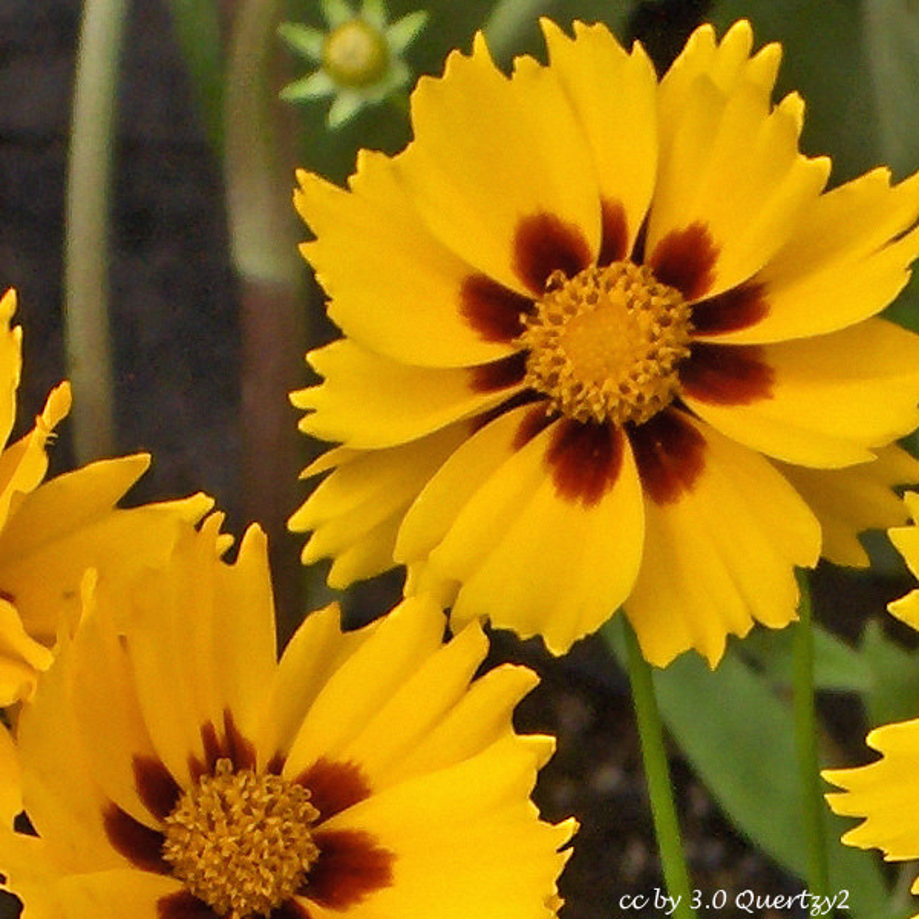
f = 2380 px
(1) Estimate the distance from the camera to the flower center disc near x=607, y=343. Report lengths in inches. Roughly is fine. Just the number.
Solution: 7
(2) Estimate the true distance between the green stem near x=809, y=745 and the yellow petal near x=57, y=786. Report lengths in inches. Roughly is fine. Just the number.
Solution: 2
